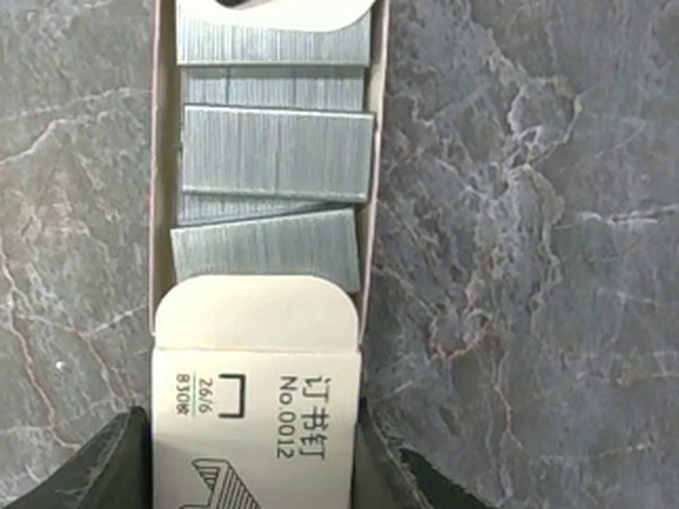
<question>If you measured from the camera, would point <526, 308> or point <272, 215> be closer?</question>
<answer>Point <272, 215>.</answer>
<question>Give the depth of point <307, 278> relative to the camera.</question>
<answer>13 cm.</answer>
<question>Estimate depth: point <213, 413>.</question>
<answer>13 cm.</answer>
<question>Next, the distance between point <272, 215> and point <307, 278>.</question>
<answer>1 cm.</answer>
<question>Tell me the distance between the camera and point <167, 503>.</question>
<answer>13 cm.</answer>
<question>need distance point <383, 449> to point <167, 503></question>
<answer>4 cm.</answer>
